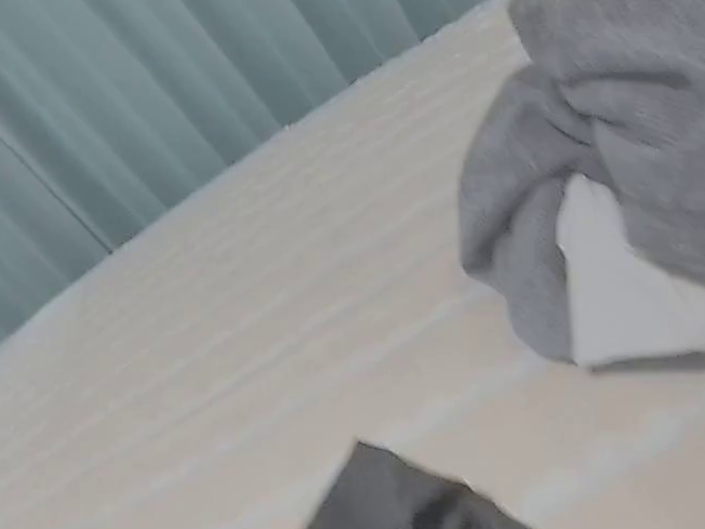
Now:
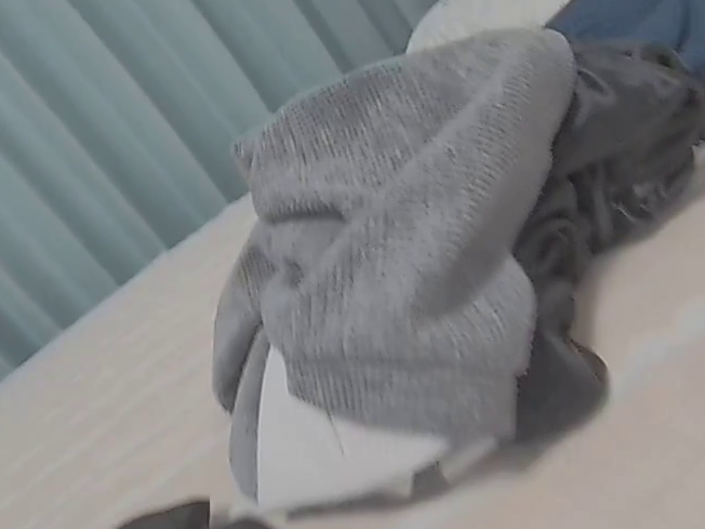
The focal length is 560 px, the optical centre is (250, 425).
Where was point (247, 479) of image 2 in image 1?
[546, 333]
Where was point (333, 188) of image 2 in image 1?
[671, 54]
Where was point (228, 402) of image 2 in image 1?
[480, 264]
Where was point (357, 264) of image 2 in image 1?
out of view
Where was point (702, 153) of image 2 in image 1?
out of view
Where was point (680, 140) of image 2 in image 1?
out of view
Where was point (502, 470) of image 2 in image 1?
out of view
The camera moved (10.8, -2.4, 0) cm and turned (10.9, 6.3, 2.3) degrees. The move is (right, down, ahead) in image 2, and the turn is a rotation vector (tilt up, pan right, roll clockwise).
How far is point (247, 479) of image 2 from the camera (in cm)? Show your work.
Match in image 1: (546, 333)
Lens distortion: too large to triangulate
Depth by eye ≈ 25.7 cm
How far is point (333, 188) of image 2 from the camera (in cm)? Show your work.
Match in image 1: (671, 54)
Lens distortion: too large to triangulate
Depth by eye ≈ 20.3 cm
